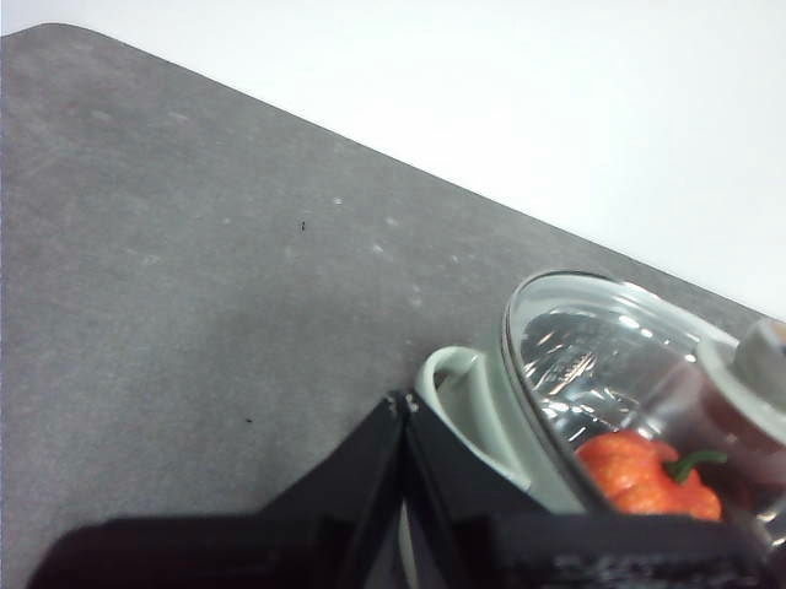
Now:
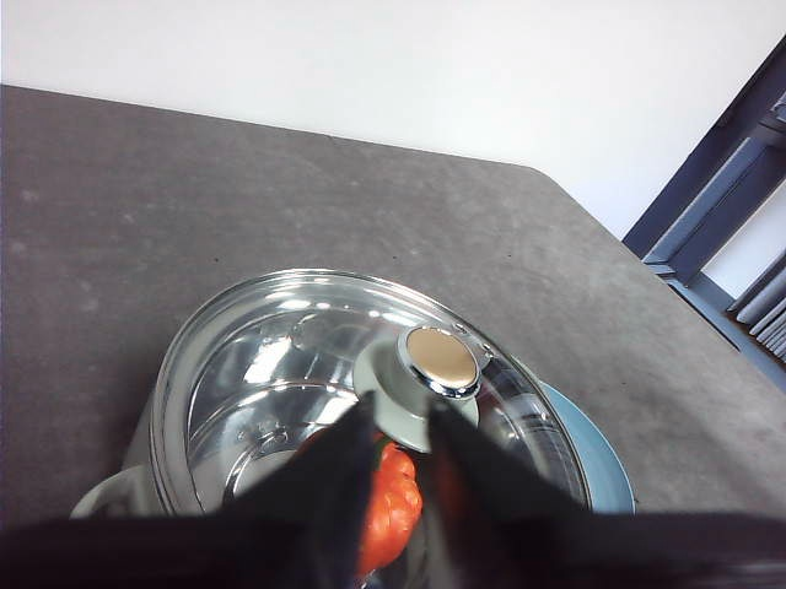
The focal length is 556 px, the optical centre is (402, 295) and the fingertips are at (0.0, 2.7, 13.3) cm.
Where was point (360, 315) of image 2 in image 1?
[675, 358]
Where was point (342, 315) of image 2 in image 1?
[657, 354]
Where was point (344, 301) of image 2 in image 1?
[667, 338]
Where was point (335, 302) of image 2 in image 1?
[657, 335]
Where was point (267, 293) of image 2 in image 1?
[605, 298]
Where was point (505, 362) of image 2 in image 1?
out of view
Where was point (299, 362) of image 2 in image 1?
[596, 394]
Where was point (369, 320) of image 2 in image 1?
[680, 365]
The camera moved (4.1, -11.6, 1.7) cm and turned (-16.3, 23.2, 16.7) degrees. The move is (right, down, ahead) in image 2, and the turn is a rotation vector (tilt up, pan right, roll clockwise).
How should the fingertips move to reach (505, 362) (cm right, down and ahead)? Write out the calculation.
In image 1: out of view, so can't triangulate
Estimated depth ≈ 37.5 cm
Right of the camera = (x - centre x) * depth / focal length = (505 - 402) * 37.5 / 556 = 6.9 cm
Down from the camera = (y - centre y) * depth / focal length = (362 - 295) * 37.5 / 556 = 4.5 cm
From the fingertips = (right, down, depth) - fingertips = (6.9, 4.5, 37.5) - (0.0, 2.7, 13.3) = (6.9, 1.8, 24.2) cm
Between the fingers? no
